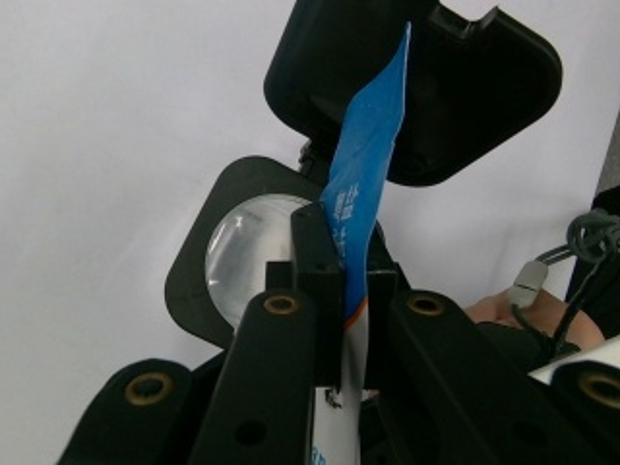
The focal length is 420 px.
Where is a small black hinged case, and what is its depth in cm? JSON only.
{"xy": [483, 64], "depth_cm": 10.8}
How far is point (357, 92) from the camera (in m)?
0.131
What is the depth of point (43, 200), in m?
0.223
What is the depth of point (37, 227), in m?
0.222
